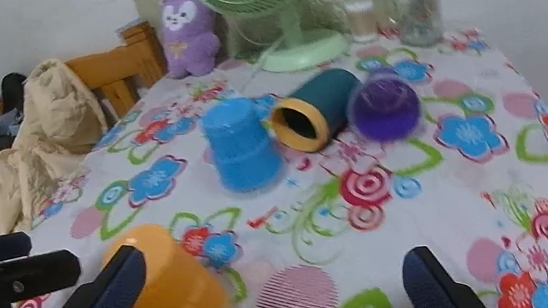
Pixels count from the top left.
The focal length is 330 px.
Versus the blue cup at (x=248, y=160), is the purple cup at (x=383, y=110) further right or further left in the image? Right
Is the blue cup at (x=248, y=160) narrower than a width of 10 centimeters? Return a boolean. True
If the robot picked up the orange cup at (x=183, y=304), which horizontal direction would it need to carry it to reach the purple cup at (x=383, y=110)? Right
